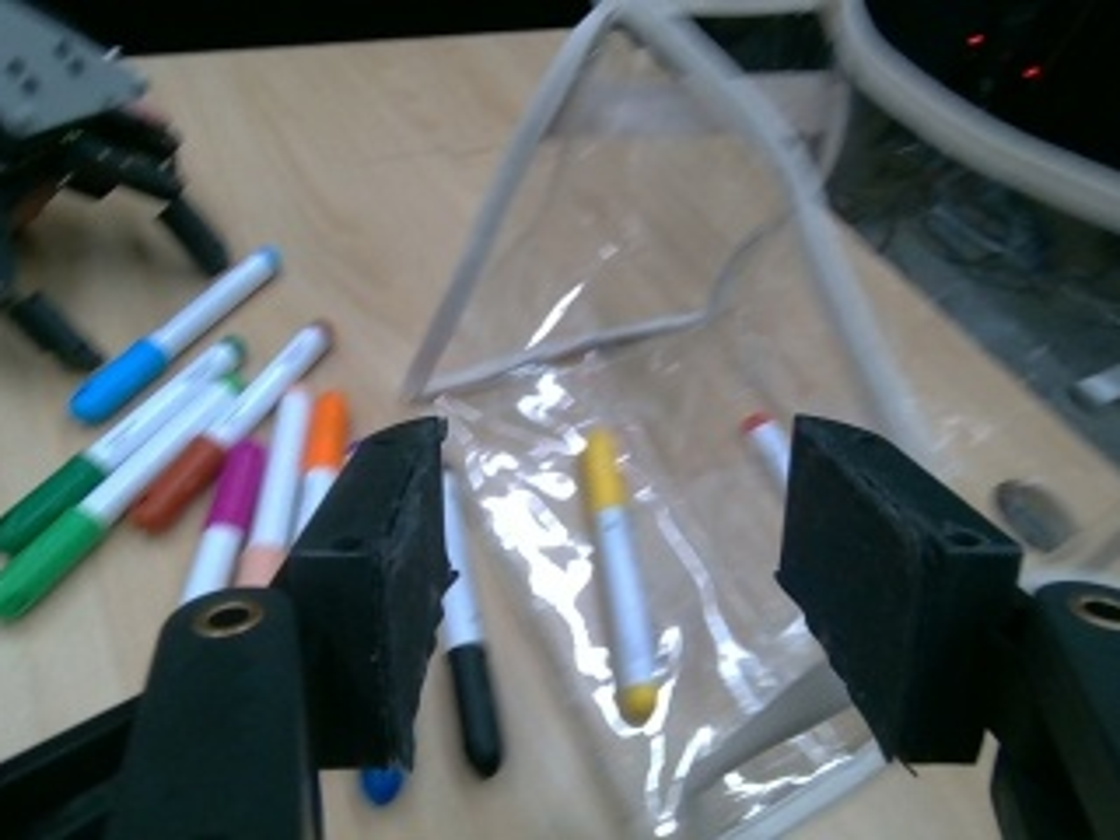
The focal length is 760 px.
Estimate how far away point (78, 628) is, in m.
0.28
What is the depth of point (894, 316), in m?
0.51
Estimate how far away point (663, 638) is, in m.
0.33
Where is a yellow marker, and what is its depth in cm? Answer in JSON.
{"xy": [614, 568], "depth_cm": 33.0}
